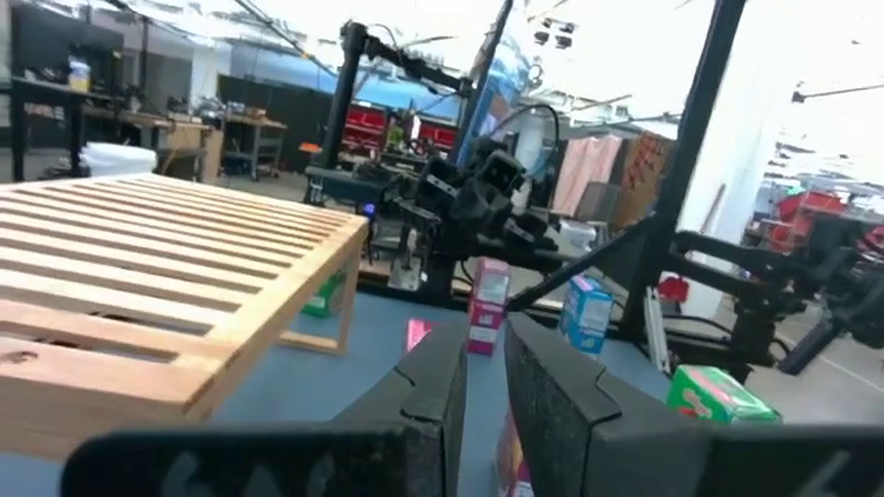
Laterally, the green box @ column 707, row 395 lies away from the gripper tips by 8 inches to the right.
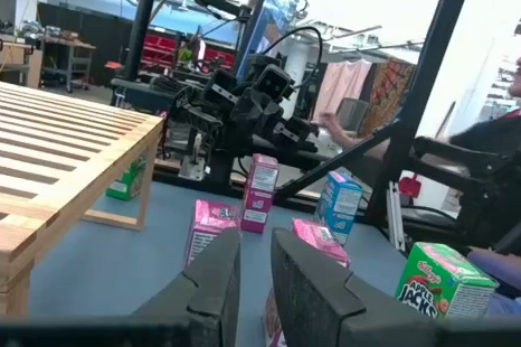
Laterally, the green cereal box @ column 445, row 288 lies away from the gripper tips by 8 inches to the right.
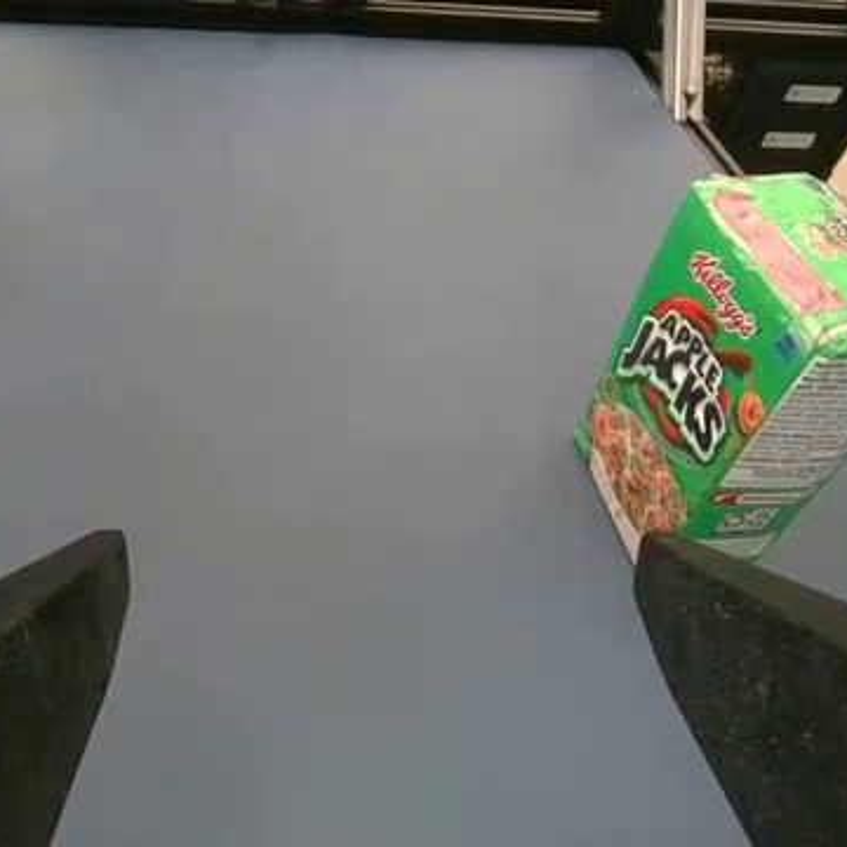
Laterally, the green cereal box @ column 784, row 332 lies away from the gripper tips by 4 inches to the right.
